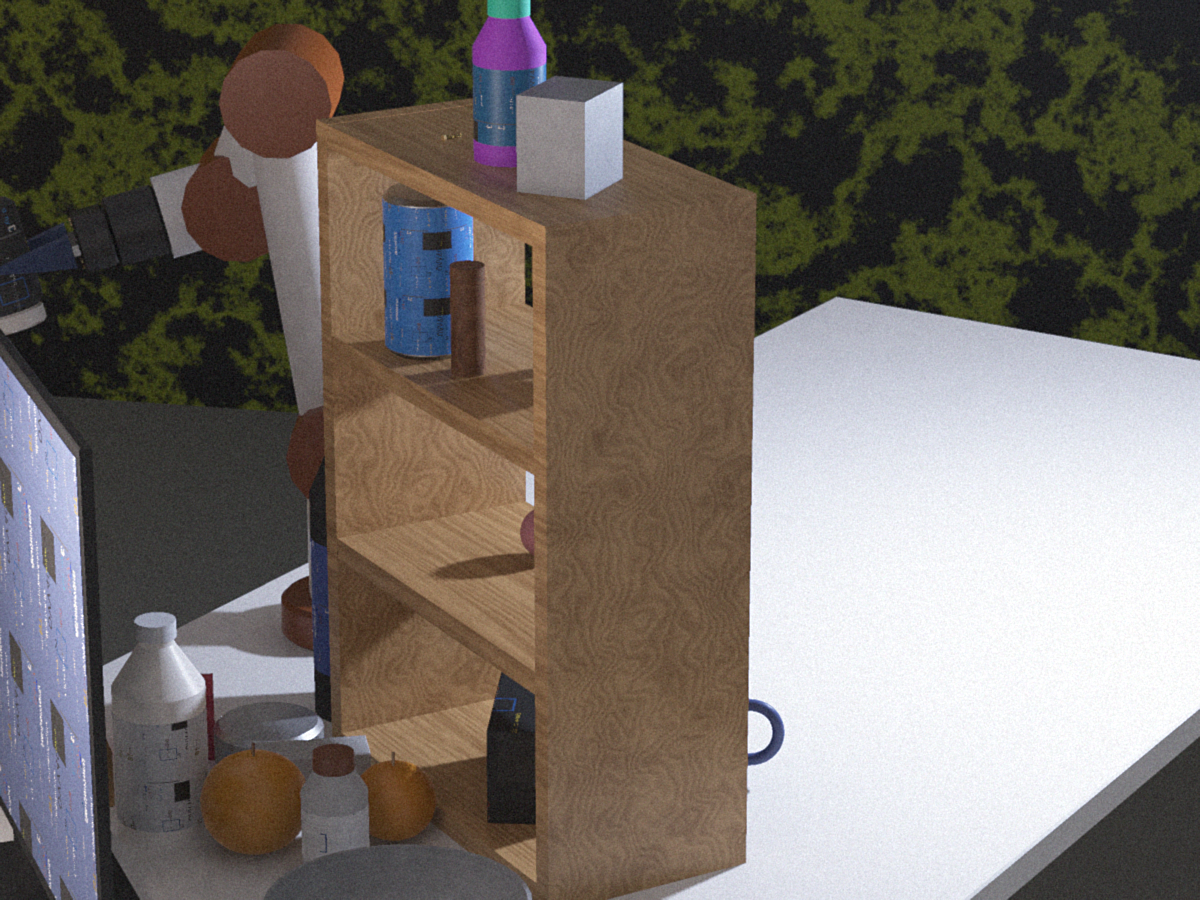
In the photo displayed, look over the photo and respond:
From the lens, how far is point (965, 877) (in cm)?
260.8

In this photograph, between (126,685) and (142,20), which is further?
(142,20)

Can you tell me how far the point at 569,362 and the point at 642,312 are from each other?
2.49 inches

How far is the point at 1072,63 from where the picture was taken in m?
5.793

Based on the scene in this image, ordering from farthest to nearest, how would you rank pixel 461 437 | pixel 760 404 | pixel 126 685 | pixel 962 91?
pixel 962 91, pixel 760 404, pixel 461 437, pixel 126 685

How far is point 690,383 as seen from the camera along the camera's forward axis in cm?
248.1

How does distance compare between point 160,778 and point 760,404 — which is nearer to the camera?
point 160,778

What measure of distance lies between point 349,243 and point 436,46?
11.030ft

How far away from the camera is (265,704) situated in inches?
110.99

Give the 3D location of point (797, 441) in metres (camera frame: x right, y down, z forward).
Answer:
(0.194, -0.008, 3.526)

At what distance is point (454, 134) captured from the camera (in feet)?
8.556

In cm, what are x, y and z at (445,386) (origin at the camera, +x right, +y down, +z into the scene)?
(-11.1, -4.6, 258.7)

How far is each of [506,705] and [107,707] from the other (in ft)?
1.314

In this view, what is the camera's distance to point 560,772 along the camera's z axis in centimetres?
252.0

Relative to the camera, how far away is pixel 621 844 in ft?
8.418

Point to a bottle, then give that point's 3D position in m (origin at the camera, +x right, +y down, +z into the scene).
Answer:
(159,741), at (-0.322, 0.213, 2.620)

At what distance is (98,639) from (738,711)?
1.908 feet

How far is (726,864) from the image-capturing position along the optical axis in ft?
8.599
